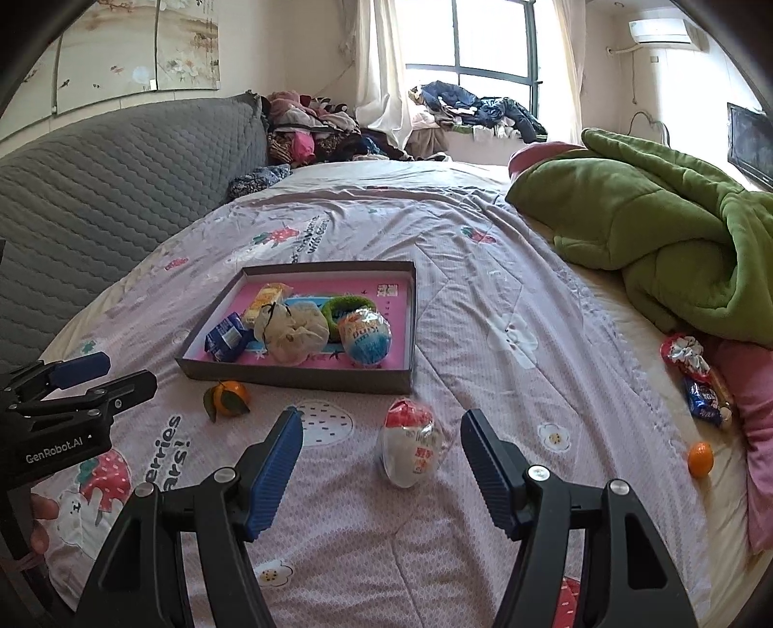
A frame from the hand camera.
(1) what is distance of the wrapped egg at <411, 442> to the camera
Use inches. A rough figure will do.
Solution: 8 in
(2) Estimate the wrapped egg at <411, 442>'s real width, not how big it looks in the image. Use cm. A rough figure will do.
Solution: 5 cm
